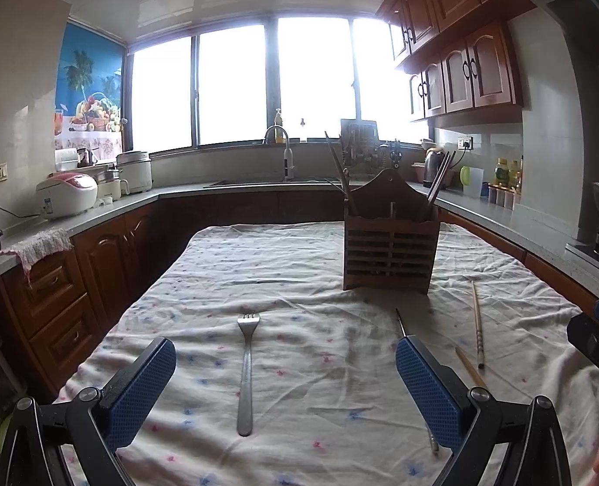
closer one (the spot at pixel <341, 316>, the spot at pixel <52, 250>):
The spot at pixel <341, 316>.
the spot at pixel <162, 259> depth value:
1.483 metres.
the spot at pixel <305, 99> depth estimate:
1.933 metres.
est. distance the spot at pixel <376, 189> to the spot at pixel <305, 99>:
1.849 metres.
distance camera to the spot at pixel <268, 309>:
0.357 metres.
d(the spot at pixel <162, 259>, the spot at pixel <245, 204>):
0.619 metres.
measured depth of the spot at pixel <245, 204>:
1.425 metres.
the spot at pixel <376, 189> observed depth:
0.420 metres.
